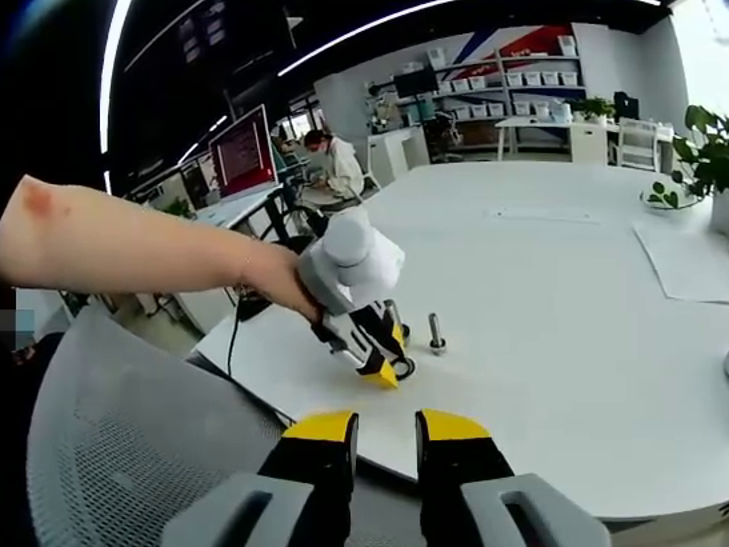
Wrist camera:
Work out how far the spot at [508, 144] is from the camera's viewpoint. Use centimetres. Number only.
405.9

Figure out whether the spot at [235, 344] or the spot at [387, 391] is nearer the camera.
spot at [387, 391]

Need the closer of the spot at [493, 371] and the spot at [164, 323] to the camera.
spot at [493, 371]

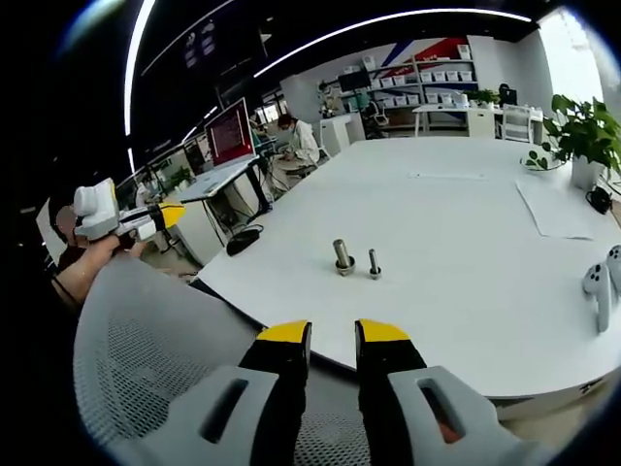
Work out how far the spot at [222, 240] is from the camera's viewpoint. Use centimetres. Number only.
201.1

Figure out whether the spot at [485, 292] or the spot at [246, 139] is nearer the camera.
spot at [485, 292]

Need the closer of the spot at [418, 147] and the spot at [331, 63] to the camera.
spot at [418, 147]

